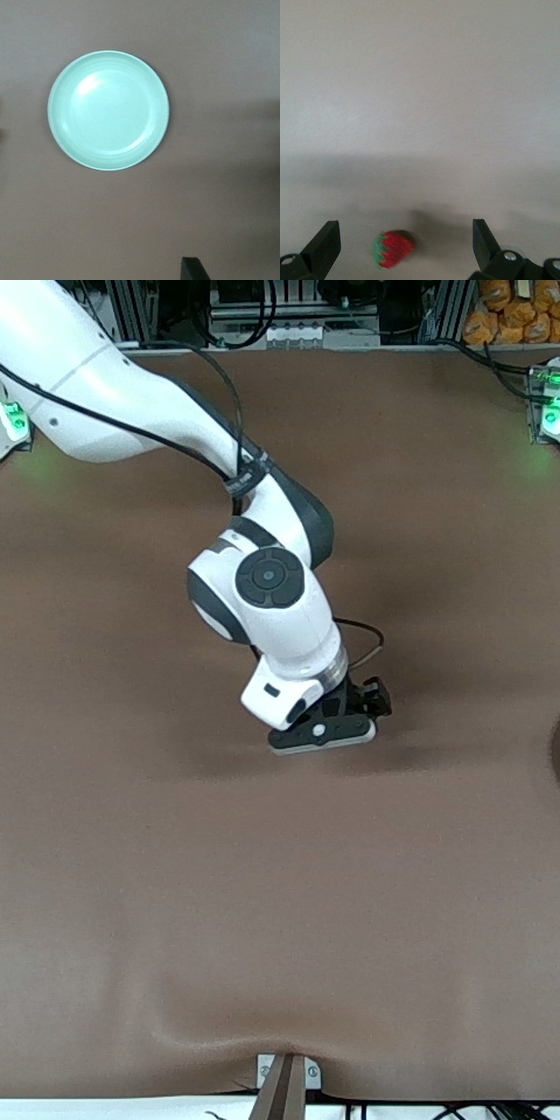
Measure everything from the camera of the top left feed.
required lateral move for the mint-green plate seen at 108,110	Right.
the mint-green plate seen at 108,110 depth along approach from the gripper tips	16.6 inches.
